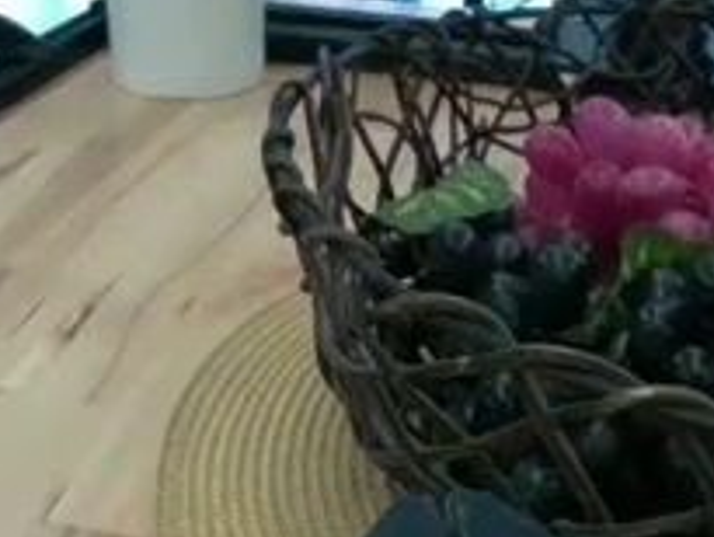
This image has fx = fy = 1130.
Operator: When you look at this photo, can you tell me which of the two, pixel (694, 144) or pixel (235, 19), is positioned farther away from the camera that took it? Tell me briefly.
Robot: Pixel (235, 19), I'd say.
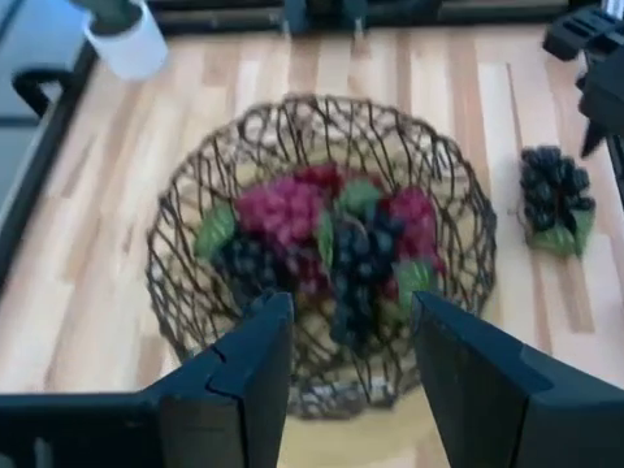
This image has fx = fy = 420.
Operator: When you look at this photo, can you tell me which of the two, pixel (199, 321) or pixel (272, 352), is positioned farther away from the camera that took it? Tell me briefly.
Robot: Pixel (199, 321), I'd say.
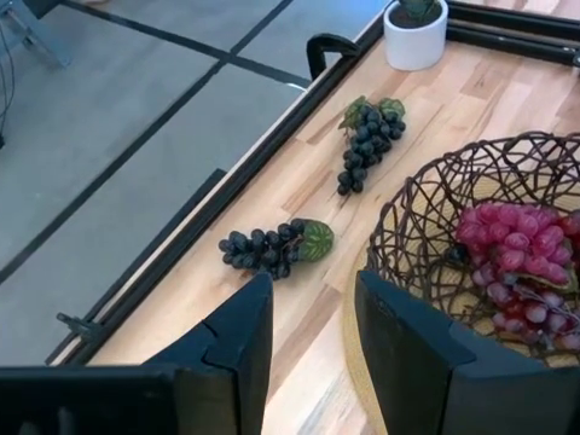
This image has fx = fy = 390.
Operator: When you look at this photo, can you tell me which of the two, pixel (104, 255) or pixel (308, 114), is positioned farther away from the camera that took it? Tell me briefly.
Robot: Pixel (104, 255), I'd say.
